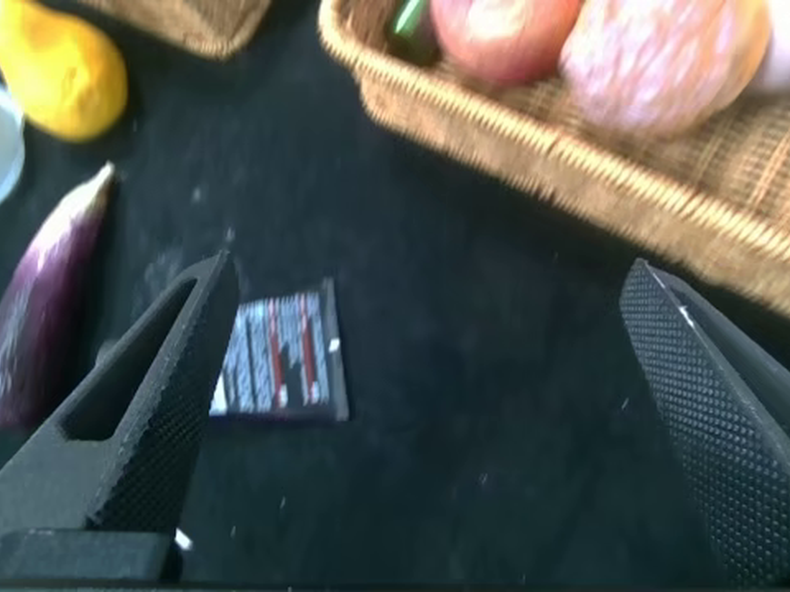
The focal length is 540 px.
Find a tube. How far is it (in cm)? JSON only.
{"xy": [280, 354], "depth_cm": 28.8}
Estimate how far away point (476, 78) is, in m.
0.285
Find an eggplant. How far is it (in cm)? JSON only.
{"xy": [41, 319], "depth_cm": 31.8}
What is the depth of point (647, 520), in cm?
24.0
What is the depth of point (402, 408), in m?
0.281
